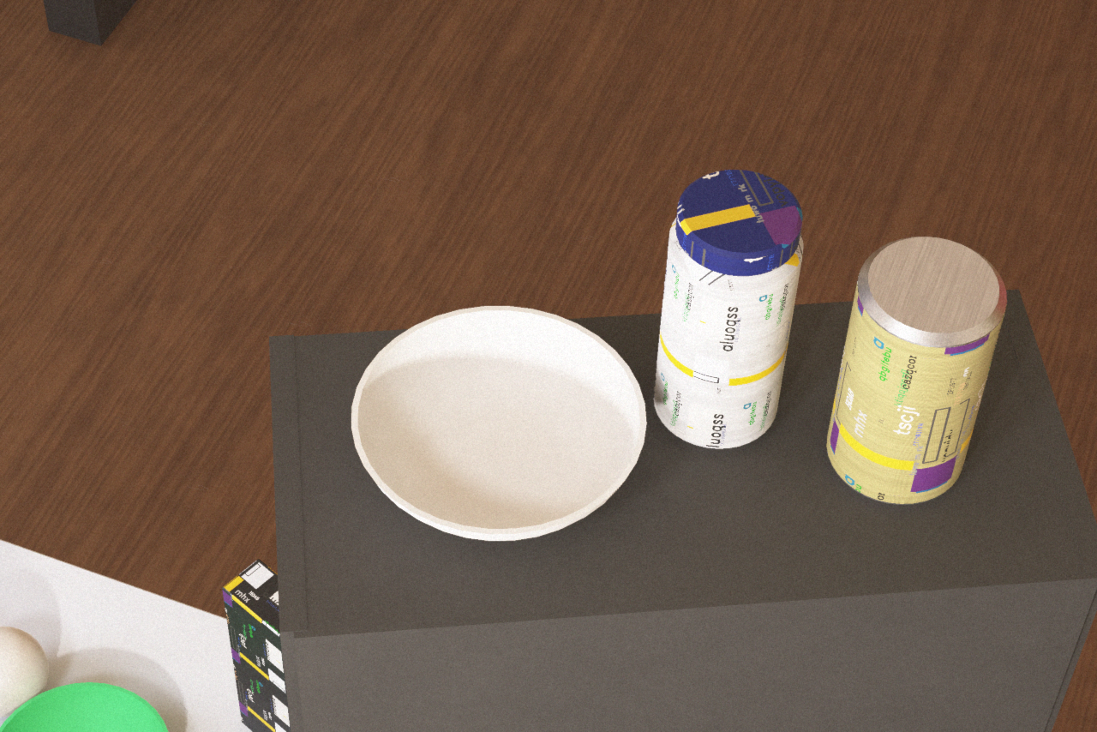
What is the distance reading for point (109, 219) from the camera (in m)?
2.929

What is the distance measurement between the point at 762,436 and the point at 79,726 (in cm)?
76.7

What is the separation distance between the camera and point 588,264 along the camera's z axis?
2899 mm

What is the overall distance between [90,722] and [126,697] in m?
0.036

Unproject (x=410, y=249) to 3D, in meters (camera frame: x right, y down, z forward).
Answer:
(-0.180, -0.152, 2.908)

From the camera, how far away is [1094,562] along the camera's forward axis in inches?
40.95

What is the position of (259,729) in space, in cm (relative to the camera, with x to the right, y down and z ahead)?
(-21.5, 26.9, 165.6)

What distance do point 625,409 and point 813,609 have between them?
0.129m

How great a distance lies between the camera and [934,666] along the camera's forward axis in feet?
3.539

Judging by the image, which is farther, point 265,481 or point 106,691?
point 265,481

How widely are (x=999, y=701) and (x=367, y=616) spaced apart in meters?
0.327

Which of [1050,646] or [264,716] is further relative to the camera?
[264,716]

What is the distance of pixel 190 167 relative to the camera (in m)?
2.995

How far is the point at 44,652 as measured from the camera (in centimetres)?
166.7

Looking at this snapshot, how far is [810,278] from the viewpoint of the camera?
289.3 centimetres

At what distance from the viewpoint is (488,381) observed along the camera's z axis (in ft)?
3.582

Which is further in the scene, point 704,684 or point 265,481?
point 265,481
